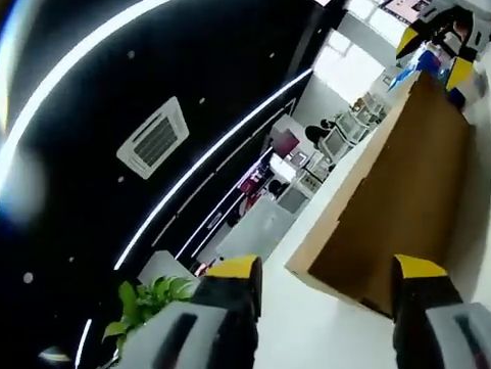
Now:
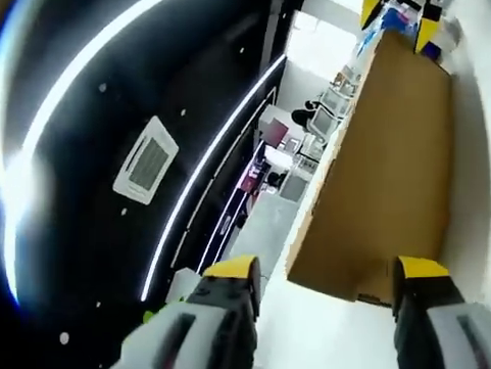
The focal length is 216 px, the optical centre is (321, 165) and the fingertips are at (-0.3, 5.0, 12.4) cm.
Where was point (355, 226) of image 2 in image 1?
[367, 241]
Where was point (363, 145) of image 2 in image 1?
[388, 172]
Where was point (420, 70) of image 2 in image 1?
[445, 115]
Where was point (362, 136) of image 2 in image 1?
[389, 164]
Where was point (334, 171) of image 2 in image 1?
[361, 187]
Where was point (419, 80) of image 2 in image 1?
[441, 126]
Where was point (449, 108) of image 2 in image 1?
[464, 156]
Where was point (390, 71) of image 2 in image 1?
[419, 114]
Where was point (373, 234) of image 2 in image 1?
[380, 247]
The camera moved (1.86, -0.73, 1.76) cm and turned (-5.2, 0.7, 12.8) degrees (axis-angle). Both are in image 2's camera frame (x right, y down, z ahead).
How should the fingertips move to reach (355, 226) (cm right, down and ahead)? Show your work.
Match in image 1: (367, 241)
Lens distortion: too large to triangulate
Estimated depth ≈ 13.1 cm
Right of the camera = (x - centre x) · depth / focal length = (355 - 321) · 13.1 / 216 = 2.1 cm
Down from the camera = (y - centre y) · depth / focal length = (226 - 165) · 13.1 / 216 = 3.7 cm
Offset = (right, down, depth) - fingertips = (2.1, 3.7, 13.1) - (-0.3, 5.0, 12.4) = (2.4, -1.3, 0.7) cm
Between the fingers? maybe
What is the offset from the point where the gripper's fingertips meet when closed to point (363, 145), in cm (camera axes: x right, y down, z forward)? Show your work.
Match in image 1: (388, 172)
Lens distortion: small
Without the rotation = (388, 172) rotated by (5.2, -0.7, -12.8) degrees = (383, 138)
Shift in x = 383 - 363 = 20 px
Pixels from centre = 383 - 321 = 62 px
Depth = (focal length · move right - pixels from centre · move ahead) / shift = (216 · 1.86 - 62 · 1.76) / 20 = (401.76 - 109.12) / 20 = 292.64 / 20 = 14.6 cm
Right of the camera = (x - centre x) · depth / focal length = (363 - 321) · 14.6 / 216 = 2.8 cm
Down from the camera = (y - centre y) · depth / focal length = (145 - 165) · 14.6 / 216 = -1.4 cm
Offset = (right, down, depth) - fingertips = (2.8, -1.4, 14.6) - (-0.3, 5.0, 12.4) = (3.1, -6.4, 2.2) cm
Between the fingers? no
